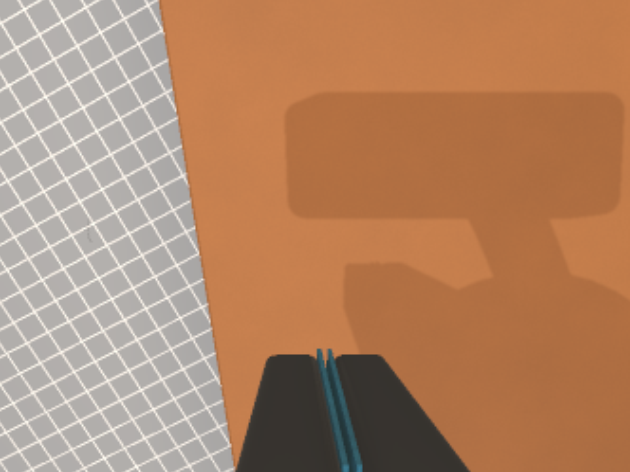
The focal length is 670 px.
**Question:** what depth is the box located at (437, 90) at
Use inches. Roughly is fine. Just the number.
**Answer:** 8

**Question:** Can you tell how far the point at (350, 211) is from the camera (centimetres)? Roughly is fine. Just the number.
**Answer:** 20

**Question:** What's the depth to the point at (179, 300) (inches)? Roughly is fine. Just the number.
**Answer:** 9

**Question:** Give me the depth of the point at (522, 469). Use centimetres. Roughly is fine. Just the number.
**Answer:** 23

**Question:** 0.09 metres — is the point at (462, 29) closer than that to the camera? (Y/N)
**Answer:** N

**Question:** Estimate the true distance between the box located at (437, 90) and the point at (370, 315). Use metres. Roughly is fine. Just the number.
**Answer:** 0.07

